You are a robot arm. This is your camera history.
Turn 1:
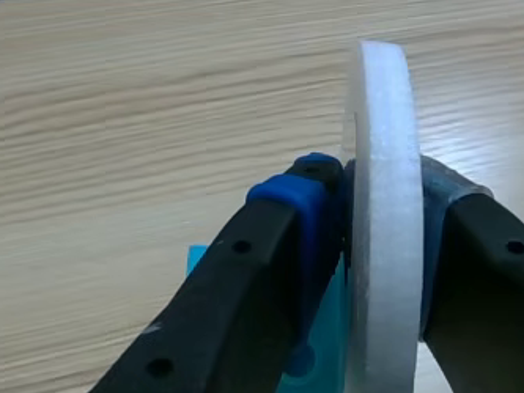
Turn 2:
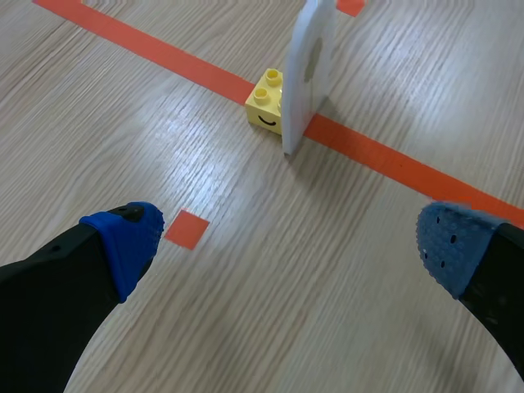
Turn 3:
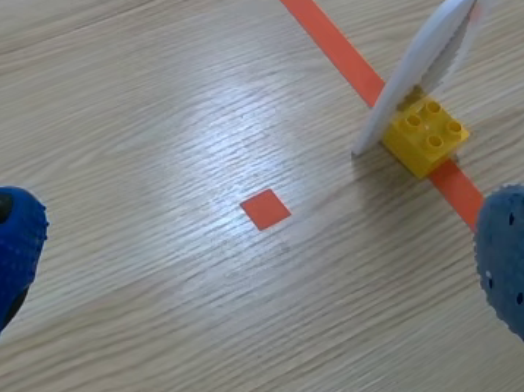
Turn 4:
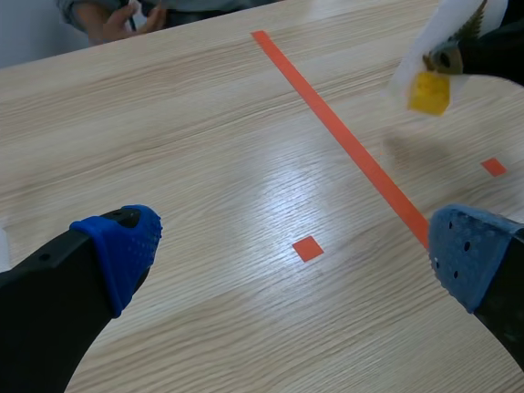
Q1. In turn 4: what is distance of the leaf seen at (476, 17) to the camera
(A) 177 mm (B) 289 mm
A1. B

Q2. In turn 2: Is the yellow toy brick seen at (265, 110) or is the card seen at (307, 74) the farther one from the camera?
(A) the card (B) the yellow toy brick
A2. B

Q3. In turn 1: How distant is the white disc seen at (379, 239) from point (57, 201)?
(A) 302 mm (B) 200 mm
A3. B

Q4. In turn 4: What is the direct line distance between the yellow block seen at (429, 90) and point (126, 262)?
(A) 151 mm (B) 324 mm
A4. B

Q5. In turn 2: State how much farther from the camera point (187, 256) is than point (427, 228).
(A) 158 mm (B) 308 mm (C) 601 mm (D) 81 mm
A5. D

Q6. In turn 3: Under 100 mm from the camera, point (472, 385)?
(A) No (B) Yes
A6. A

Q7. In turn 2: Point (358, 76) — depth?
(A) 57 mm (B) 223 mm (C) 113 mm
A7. B

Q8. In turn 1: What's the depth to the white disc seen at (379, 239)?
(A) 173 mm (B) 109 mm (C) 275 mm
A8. B

